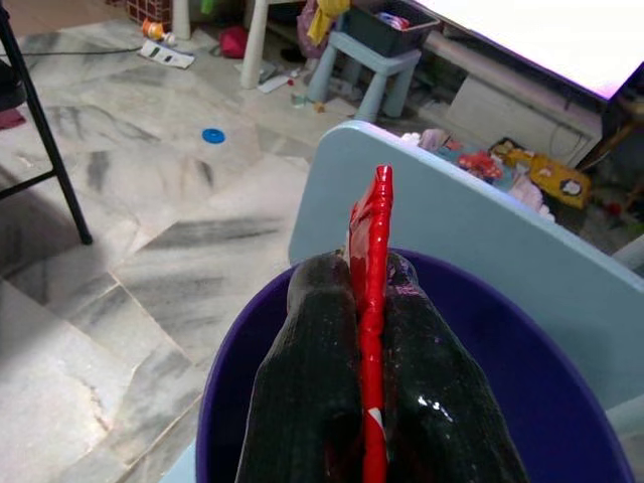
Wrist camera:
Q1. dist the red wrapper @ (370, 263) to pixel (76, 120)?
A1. 1382mm.

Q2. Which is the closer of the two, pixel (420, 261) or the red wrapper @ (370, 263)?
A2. The red wrapper @ (370, 263).

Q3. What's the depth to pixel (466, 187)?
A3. 350mm.

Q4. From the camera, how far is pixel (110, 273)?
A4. 907mm.

